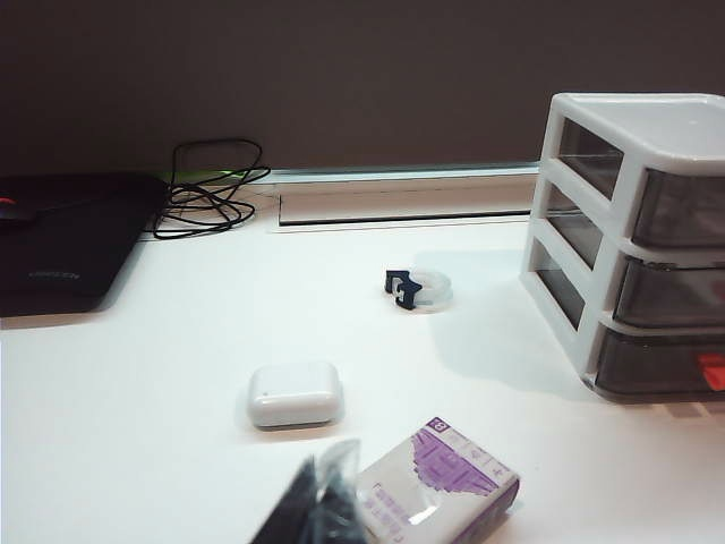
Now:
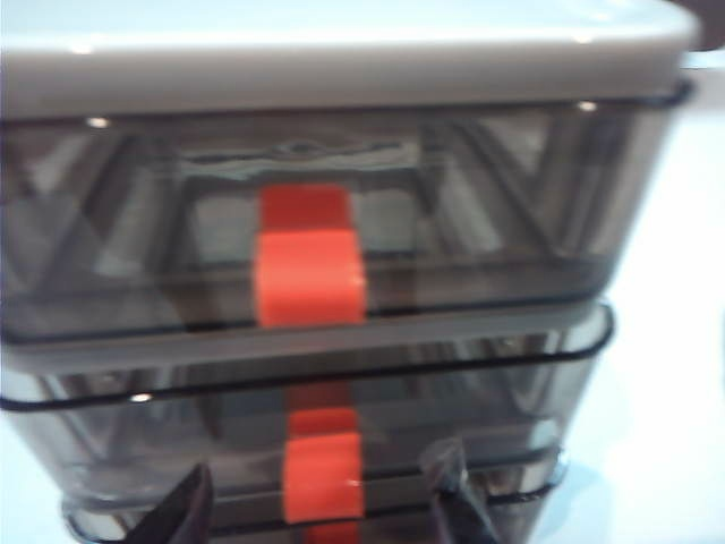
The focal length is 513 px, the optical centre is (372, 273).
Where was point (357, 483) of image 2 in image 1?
out of view
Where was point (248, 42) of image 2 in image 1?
out of view
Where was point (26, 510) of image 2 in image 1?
[522, 367]
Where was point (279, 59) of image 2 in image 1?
out of view
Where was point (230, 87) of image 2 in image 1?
out of view
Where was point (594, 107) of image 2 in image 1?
out of view
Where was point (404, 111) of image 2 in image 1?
out of view
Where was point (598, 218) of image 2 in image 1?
out of view
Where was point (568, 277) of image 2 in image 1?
out of view
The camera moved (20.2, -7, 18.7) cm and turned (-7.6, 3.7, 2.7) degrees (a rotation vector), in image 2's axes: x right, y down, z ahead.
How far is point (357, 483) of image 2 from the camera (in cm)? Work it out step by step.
Match in image 1: out of view, so can't triangulate
Depth by eye ≈ 10.3 cm
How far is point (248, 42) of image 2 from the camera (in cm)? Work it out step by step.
Match in image 1: out of view, so can't triangulate
Depth by eye ≈ 6.9 cm
